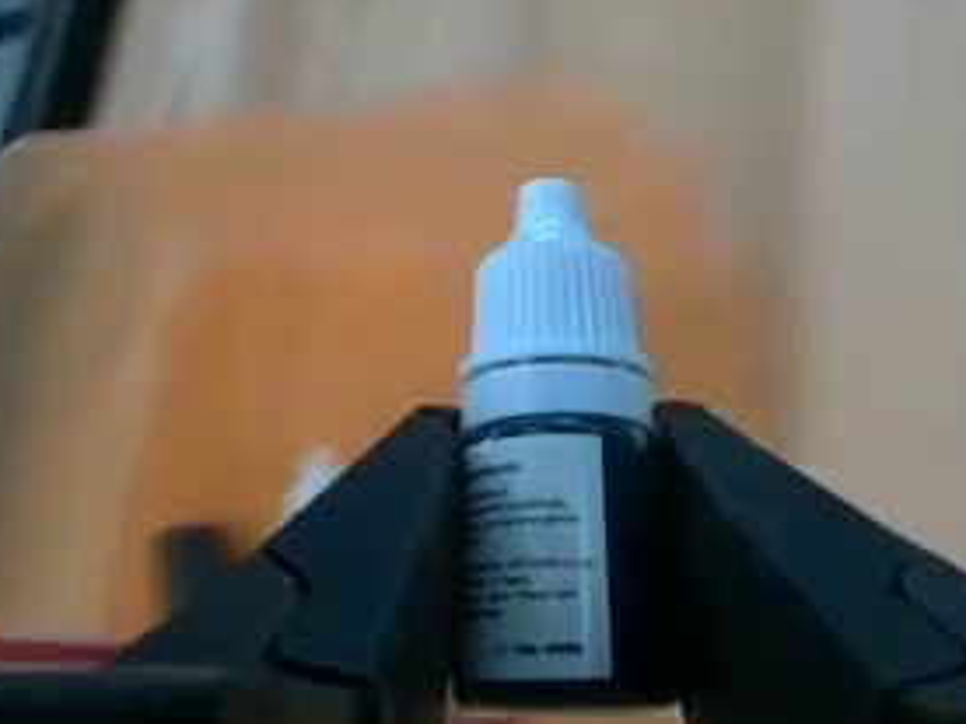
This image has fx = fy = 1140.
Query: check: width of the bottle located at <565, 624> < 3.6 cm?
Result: Yes.
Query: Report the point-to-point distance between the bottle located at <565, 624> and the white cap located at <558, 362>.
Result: Around 2.2 cm, point to point.
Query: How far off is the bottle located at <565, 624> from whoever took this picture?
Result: It's 8.6 cm away.
